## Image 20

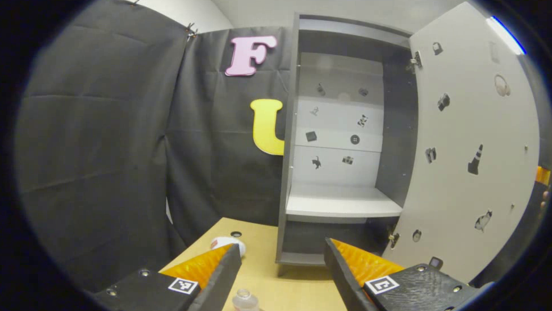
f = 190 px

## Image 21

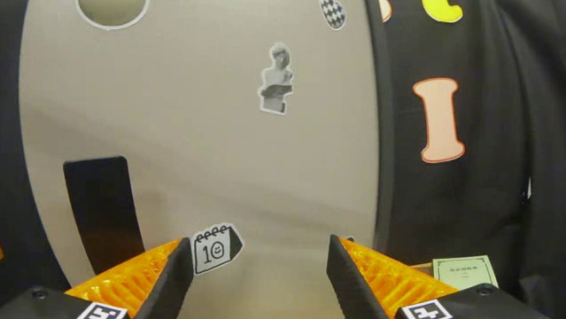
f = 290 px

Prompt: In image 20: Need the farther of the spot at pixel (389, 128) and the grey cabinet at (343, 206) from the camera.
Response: The farther one is the spot at pixel (389, 128).

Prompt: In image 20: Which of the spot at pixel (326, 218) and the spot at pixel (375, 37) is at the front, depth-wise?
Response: Looks like the spot at pixel (375, 37).

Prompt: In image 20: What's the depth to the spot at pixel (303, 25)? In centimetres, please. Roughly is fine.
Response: Approximately 41cm.

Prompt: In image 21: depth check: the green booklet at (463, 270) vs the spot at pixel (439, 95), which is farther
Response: The farther one is the spot at pixel (439, 95).

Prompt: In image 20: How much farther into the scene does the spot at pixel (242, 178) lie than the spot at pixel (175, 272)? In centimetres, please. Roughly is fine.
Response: My estimate is 88cm.

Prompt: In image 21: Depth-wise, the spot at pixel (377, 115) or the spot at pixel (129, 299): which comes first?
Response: The spot at pixel (129, 299).

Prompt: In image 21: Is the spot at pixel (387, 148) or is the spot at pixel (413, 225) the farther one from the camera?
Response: The spot at pixel (413, 225) is more distant.

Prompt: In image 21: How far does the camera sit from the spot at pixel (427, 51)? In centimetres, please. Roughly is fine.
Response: It's about 81cm away.

